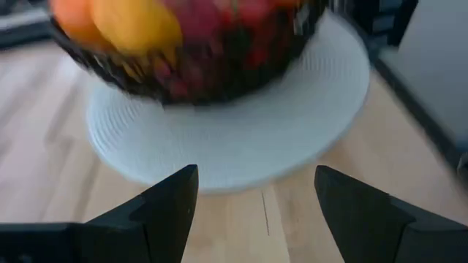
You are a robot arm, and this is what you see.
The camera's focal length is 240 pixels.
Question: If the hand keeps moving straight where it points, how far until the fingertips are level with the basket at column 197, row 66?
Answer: ~113 millimeters

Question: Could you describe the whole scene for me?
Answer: A dark basket filled with orange, yellow and red items that look like fruit sits on a pale round mat or plate. Beneath it is a light wooden surface, and two dark gripper fingers reach in from the bottom of the view. The picture is rather blurry.

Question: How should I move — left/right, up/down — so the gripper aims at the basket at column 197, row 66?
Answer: left: 43 millimeters / up: 41 millimeters

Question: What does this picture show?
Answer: It shows a blurry close view of a dark basket of colorful, fruit-like items on a pale round mat or plate over a wooden surface, with a dark two-fingered gripper in front.

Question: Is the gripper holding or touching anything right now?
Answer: No, its dark jaws are open and nothing is visible between them except the surface beyond.

